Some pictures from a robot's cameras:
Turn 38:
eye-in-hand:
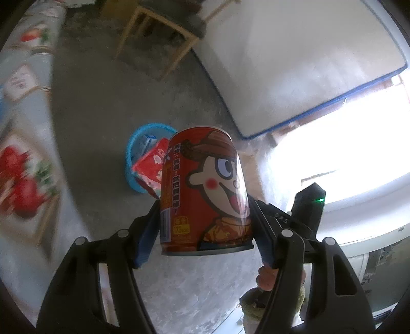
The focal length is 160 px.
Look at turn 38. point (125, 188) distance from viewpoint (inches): 23
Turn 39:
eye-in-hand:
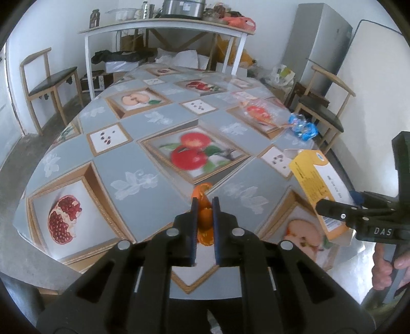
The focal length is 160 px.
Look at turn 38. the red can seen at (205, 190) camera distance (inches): 4
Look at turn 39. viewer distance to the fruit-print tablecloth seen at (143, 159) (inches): 8
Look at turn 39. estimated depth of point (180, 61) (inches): 48
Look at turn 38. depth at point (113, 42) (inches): 27
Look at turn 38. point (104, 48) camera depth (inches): 25
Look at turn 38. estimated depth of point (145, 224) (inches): 3
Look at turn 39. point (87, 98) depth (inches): 46
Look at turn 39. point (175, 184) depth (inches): 7
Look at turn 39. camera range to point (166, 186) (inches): 7
